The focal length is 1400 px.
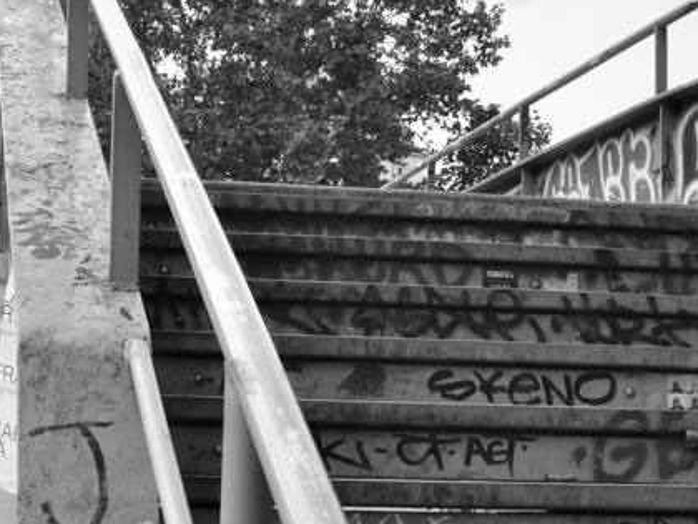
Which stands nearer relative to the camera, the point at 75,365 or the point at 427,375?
the point at 75,365

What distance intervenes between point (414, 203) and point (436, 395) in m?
1.30

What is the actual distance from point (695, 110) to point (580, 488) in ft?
14.9

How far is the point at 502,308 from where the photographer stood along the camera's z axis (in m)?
4.33

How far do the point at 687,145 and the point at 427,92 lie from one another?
1555cm

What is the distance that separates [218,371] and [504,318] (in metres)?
1.15

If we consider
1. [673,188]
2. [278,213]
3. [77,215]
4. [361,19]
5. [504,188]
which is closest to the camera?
[77,215]

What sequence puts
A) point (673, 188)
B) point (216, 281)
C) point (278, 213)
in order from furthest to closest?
point (673, 188), point (278, 213), point (216, 281)

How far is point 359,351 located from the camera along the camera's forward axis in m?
3.72

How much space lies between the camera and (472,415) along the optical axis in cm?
349

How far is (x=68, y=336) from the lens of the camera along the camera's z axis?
110 inches

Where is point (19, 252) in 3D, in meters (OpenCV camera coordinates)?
(-0.76, -0.03, 3.18)

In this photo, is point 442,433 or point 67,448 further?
point 442,433

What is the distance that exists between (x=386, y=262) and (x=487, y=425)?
123 centimetres

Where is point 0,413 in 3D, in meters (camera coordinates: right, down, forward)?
(-0.92, 0.40, 3.60)

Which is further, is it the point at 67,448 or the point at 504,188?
the point at 504,188

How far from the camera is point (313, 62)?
22526 millimetres

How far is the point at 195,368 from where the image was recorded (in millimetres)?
3477

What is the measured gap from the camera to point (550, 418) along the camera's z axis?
3.54 meters

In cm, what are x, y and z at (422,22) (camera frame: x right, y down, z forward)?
(114, -386, 2354)

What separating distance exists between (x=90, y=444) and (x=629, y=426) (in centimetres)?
149

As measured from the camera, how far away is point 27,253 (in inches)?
124

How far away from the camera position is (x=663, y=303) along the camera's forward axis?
4451mm
